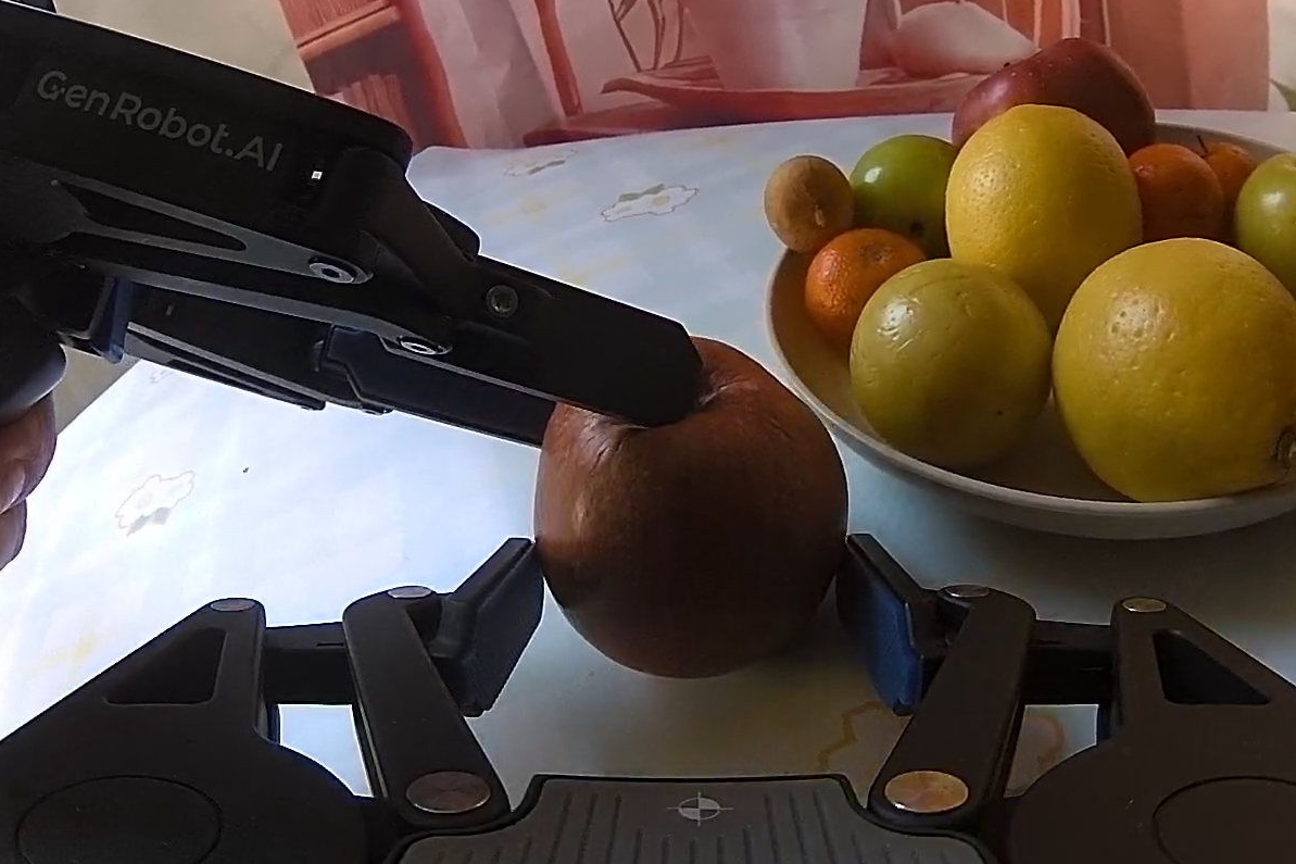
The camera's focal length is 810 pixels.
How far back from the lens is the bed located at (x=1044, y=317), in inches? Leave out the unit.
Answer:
No bed in this image
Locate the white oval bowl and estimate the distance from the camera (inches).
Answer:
(x=999, y=491), 5.6 in
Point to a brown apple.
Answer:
(x=695, y=540)
